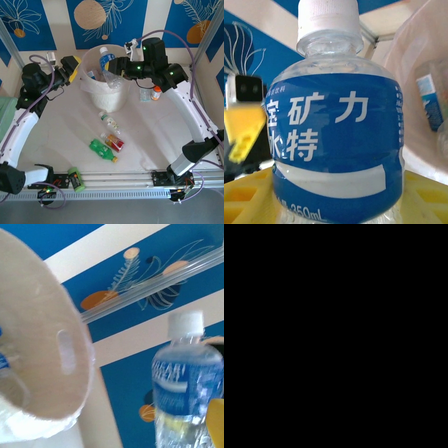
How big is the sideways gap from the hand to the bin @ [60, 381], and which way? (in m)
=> 0.067 m left
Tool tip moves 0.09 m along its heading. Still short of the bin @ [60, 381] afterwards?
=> Yes
